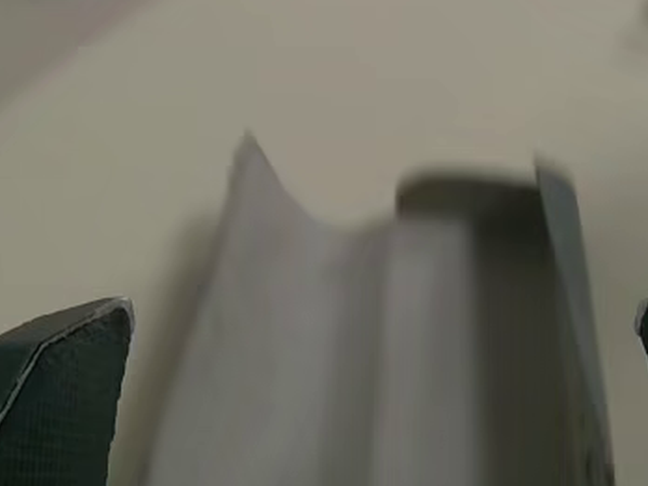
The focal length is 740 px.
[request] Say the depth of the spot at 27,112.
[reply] 34.4 centimetres
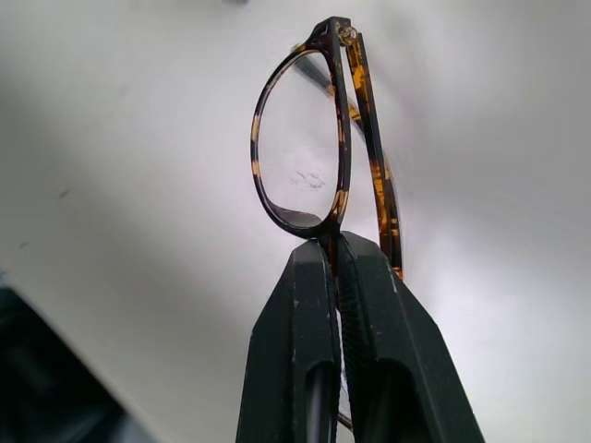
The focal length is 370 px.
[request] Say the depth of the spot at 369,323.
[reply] 6.3 centimetres
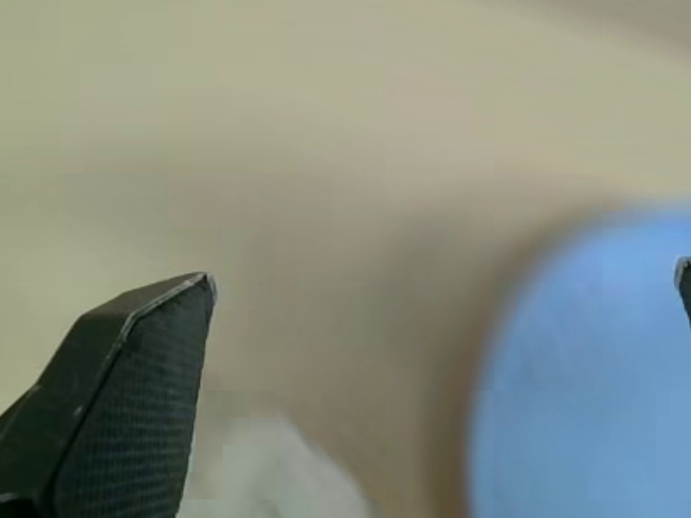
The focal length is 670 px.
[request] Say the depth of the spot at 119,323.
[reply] 7.6 centimetres
